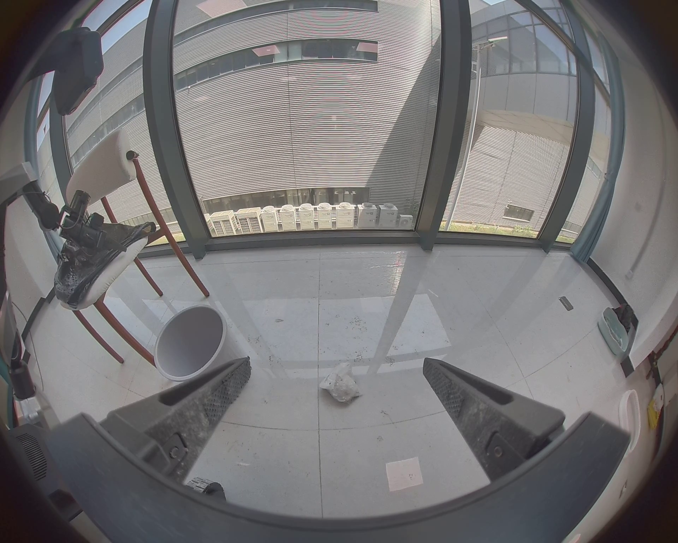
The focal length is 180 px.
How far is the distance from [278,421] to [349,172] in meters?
1.055

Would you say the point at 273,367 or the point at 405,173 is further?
the point at 405,173

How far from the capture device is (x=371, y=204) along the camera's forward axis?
3.194 feet

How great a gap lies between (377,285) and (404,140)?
27.97 inches

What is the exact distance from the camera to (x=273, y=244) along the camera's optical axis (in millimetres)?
1063

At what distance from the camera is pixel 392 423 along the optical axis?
418 mm

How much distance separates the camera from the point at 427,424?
1.317 ft

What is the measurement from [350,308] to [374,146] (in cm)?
75.3

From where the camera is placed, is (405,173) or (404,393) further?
(405,173)

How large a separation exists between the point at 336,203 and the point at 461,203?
76.0 cm

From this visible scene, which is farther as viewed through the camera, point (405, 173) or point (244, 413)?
point (405, 173)

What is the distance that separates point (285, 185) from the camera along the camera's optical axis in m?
0.884

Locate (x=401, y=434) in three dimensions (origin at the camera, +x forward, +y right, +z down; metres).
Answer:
(0.391, 0.179, 0.448)

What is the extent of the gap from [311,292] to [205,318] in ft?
1.487

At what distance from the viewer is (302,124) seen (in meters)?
0.674

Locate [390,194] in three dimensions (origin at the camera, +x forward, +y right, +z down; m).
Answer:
(0.930, 0.290, -0.429)

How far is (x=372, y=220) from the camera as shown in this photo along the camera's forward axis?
3.417ft

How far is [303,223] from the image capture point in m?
1.050

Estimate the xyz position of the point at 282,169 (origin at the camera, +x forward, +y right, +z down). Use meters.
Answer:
(0.826, -0.275, -0.520)

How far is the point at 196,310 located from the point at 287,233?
72.9 cm

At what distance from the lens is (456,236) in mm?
1027
